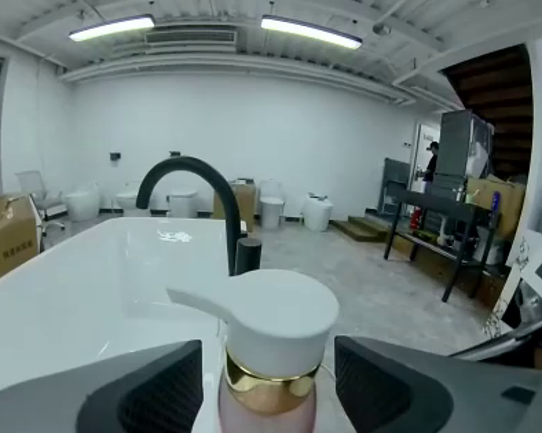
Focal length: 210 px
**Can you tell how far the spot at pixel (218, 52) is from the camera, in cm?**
273.8 centimeters

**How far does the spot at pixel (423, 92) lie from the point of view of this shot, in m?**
2.890 meters

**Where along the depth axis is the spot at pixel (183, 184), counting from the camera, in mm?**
3484 millimeters

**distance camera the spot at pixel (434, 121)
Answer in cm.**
370.6 centimeters

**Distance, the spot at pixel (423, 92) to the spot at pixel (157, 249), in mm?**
4411 millimeters

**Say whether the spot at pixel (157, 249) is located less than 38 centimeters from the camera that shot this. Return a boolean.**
false

